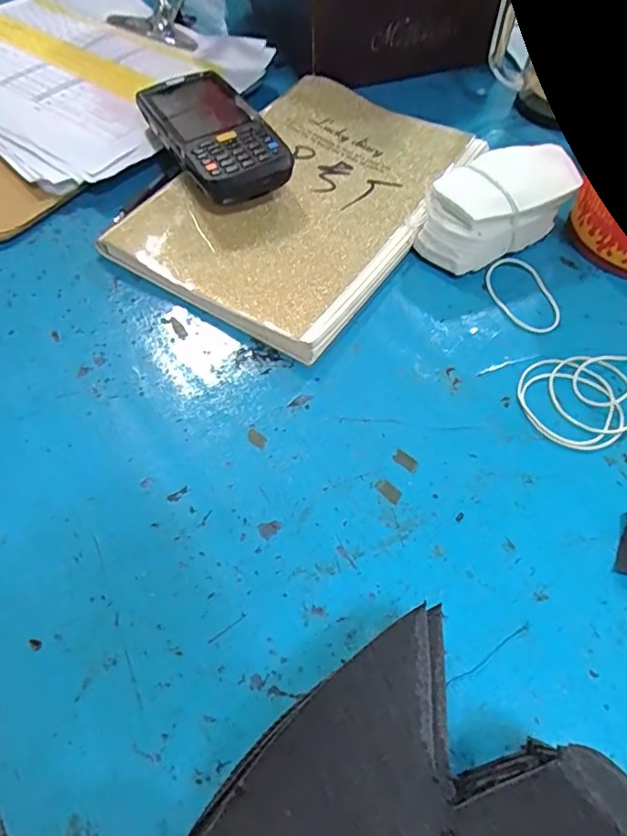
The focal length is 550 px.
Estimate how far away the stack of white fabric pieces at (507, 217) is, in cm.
37.2
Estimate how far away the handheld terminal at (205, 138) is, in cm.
40.4
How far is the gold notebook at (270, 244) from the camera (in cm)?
40.2
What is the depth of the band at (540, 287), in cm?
36.3
